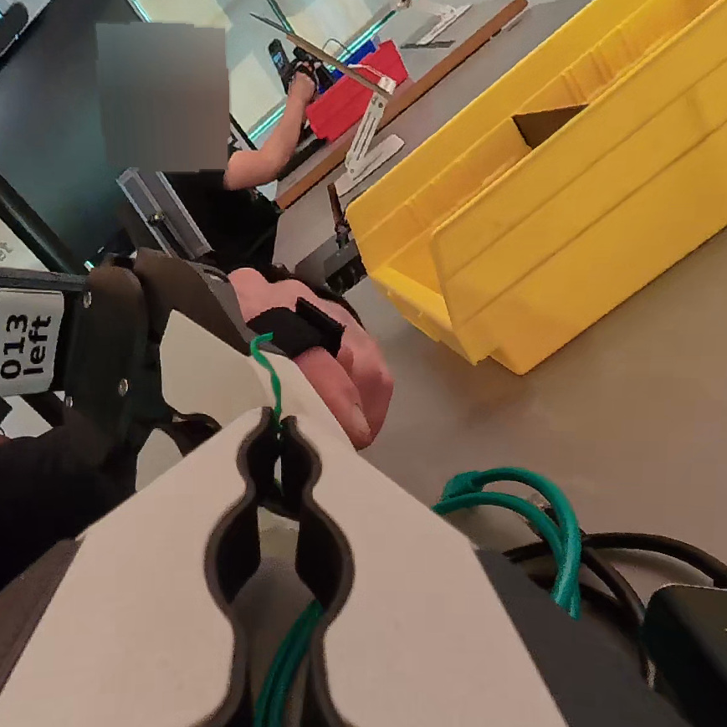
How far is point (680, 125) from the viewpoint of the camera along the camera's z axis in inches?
14.79

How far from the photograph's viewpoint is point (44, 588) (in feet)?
0.257

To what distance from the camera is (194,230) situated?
6.397 feet

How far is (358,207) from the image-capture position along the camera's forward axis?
0.552m

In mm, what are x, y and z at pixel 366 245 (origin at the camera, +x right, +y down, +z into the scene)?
(-4, -85, 557)

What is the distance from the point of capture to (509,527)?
0.305 metres

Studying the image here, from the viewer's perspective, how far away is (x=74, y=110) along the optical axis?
354.1 cm

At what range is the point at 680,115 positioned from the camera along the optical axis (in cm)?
37.3

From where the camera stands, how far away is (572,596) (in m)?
0.218

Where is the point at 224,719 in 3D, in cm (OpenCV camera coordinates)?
(-1.5, 3.8, 6.4)

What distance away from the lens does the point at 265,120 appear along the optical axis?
4.996 m
